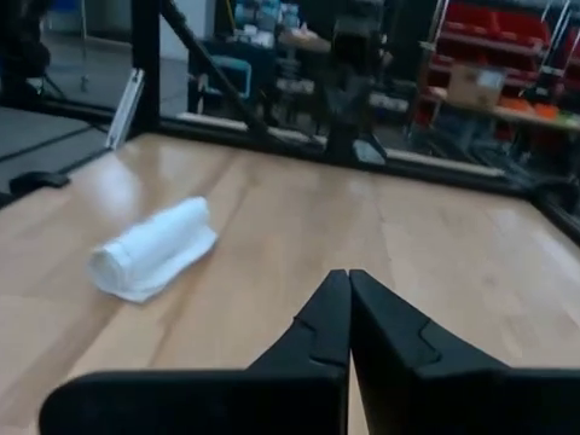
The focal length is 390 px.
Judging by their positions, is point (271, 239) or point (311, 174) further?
point (311, 174)

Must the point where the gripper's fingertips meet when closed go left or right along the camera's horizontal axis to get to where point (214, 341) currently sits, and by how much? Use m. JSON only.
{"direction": "left", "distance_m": 0.071}

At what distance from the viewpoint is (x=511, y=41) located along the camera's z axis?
10.337 feet

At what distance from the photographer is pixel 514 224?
564mm

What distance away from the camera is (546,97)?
117.21 inches

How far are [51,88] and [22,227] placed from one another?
0.40 metres

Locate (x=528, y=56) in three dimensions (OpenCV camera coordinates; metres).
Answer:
(2.010, -1.359, 3.181)

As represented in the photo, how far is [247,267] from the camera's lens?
0.38 metres

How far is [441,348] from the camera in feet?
0.21

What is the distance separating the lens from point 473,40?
3.15 meters

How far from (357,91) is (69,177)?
0.37 meters

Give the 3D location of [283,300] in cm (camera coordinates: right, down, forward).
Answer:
(-0.5, 7.1, 33.9)

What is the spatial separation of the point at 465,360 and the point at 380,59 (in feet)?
1.66

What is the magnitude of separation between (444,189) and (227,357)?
51.2 centimetres

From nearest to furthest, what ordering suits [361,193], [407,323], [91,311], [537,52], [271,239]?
[407,323], [91,311], [271,239], [361,193], [537,52]

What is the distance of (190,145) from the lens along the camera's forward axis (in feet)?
2.19

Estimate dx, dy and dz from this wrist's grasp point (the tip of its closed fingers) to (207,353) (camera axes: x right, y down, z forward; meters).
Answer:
(-0.074, 0.076, 0.169)

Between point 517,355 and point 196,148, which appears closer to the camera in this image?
point 517,355

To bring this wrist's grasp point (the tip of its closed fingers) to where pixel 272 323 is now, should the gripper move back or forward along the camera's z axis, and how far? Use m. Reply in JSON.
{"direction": "forward", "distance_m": 0.205}

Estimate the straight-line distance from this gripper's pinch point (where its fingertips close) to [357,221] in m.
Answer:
0.39

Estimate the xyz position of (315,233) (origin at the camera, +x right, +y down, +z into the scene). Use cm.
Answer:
(3.1, 1.9, 45.5)

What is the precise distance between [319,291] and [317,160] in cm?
60.5

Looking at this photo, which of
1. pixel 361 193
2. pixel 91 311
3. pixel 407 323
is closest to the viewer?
pixel 407 323

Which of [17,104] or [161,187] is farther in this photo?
[17,104]

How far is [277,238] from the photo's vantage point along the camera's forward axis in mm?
431

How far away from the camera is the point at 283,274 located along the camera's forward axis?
0.37 metres

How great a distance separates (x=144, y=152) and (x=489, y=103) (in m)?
2.51
